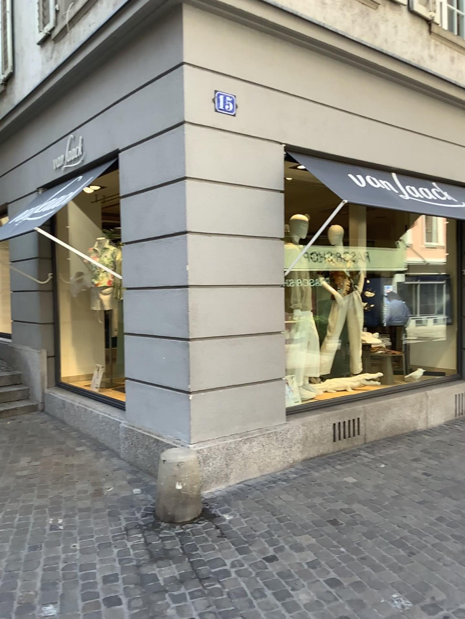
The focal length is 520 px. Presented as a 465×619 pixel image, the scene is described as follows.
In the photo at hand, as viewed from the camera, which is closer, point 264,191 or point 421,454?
point 264,191

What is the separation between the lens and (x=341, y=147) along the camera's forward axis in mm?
4711

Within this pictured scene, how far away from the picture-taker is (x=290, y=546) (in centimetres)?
315

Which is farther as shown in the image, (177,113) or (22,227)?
(22,227)

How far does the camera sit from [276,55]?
4363 mm

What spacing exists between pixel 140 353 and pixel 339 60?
10.6 ft

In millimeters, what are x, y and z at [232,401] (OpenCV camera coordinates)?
(-8, 757, 4164)

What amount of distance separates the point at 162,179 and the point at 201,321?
116cm

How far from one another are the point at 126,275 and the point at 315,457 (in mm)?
2366

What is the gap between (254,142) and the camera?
4254 mm

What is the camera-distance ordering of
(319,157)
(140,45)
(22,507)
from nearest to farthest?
1. (22,507)
2. (140,45)
3. (319,157)

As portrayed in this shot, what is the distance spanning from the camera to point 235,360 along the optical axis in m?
4.16

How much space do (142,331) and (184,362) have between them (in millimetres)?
634

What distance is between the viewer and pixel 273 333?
4.41 metres

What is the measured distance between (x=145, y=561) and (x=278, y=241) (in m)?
2.64

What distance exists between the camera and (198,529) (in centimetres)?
336

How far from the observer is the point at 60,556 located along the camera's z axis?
3053 mm

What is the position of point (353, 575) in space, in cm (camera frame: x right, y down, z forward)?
(67, 149, 286)

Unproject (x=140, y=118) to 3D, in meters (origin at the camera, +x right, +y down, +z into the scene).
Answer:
(-0.77, -1.58, 4.30)

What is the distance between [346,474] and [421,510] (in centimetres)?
74

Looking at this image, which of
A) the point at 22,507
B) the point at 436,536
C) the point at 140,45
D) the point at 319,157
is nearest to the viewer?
the point at 436,536

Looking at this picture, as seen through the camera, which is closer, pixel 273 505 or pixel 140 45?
pixel 273 505

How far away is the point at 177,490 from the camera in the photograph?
3498 millimetres
